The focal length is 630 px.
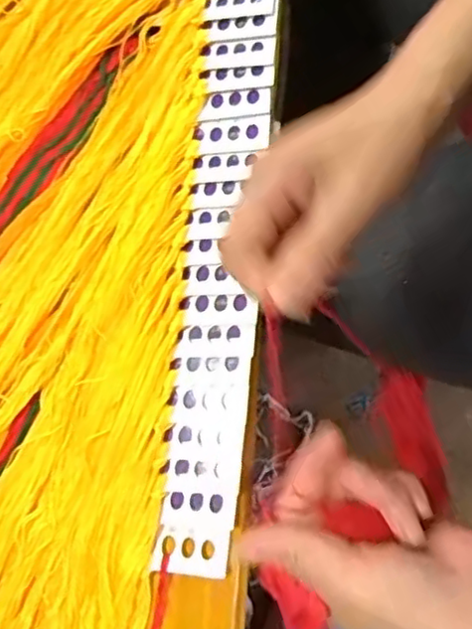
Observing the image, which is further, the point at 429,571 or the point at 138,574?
the point at 138,574

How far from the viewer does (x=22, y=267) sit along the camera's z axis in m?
0.461

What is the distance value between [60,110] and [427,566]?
38.3 cm

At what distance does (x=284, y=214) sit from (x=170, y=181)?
0.187m

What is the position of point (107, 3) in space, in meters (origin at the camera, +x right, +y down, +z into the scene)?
(-0.094, -0.231, 0.464)

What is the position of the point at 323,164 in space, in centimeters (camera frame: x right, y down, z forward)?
(3.7, -6.4, 26.1)

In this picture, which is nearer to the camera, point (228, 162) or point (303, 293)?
point (303, 293)

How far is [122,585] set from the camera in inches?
17.07

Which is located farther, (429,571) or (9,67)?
(9,67)

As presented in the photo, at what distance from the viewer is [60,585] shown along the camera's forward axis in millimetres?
441

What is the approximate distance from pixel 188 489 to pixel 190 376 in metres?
0.072

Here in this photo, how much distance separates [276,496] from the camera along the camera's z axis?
324mm

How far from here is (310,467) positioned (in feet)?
0.999

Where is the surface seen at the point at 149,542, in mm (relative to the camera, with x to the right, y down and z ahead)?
(-52, 142, 434)

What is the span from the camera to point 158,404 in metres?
0.437

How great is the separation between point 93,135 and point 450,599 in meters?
0.367

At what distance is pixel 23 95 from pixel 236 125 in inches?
6.20

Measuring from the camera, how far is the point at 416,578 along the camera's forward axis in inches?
11.23

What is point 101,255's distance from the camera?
1.476ft

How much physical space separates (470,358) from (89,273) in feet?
0.963

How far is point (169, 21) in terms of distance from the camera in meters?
0.458
